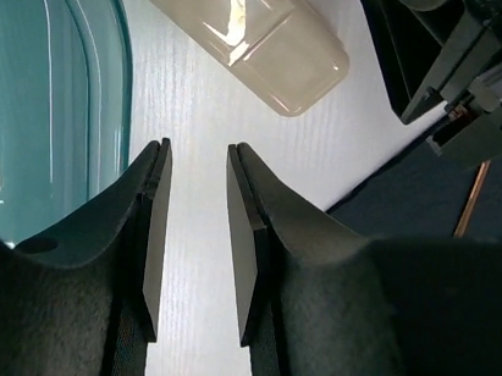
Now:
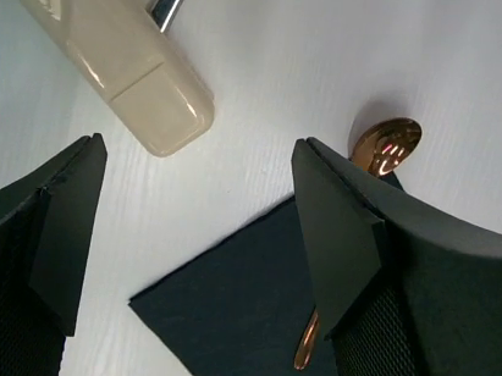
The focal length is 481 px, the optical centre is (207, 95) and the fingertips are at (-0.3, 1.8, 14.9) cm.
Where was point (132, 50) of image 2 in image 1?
[257, 1]
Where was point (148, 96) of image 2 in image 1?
[277, 53]
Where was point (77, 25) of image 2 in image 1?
out of view
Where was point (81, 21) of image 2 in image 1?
out of view
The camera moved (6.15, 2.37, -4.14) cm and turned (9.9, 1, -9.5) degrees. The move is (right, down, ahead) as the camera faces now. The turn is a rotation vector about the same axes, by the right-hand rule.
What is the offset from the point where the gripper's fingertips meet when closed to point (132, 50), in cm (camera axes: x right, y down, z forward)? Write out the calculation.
Same point in image 1: (257, 1)
Lens distortion: small
Corrected for the turn = (257, 1) rotated by (-9.9, -1, 9.5) degrees = (256, 94)
Disparity in x = 256 - 132 = 124 px
Pixels from centre = 256 - 207 = 49 px
Depth = (focal length · move right - pixels from centre · move ahead) / disparity = (481 · 6.15 - 49 · (-4.14)) / 124 = (2958.15 - (-202.86)) / 124 = 3161.01 / 124 = 25.5 cm
Right of the camera = (x - centre x) · depth / focal length = (132 - 207) · 25.5 / 481 = -4.0 cm
Down from the camera = (y - centre y) · depth / focal length = (50 - 95) · 25.5 / 481 = -2.4 cm
Offset = (right, down, depth) - fingertips = (-4.0, -2.4, 25.5) - (-0.3, 1.8, 14.9) = (-3.7, -4.2, 10.6) cm
Would closing now pinch that exact spot? no
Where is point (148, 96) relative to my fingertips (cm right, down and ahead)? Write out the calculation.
Same point in image 1: (277, 53)
Lens distortion: small
Corrected for the turn = (277, 53) rotated by (-9.9, -1, 9.5) degrees = (268, 147)
Disparity in x = 268 - 148 = 120 px
Pixels from centre = 268 - 207 = 61 px
Depth = (focal length · move right - pixels from centre · move ahead) / disparity = (481 · 6.15 - 61 · (-4.14)) / 120 = (2958.15 - (-252.54)) / 120 = 3210.69 / 120 = 26.8 cm
Right of the camera = (x - centre x) · depth / focal length = (148 - 207) · 26.8 / 481 = -3.3 cm
Down from the camera = (y - centre y) · depth / focal length = (96 - 95) · 26.8 / 481 = 0.1 cm
Offset = (right, down, depth) - fingertips = (-3.3, 0.1, 26.8) - (-0.3, 1.8, 14.9) = (-3.0, -1.7, 11.9) cm
Would closing now pinch that exact spot? no
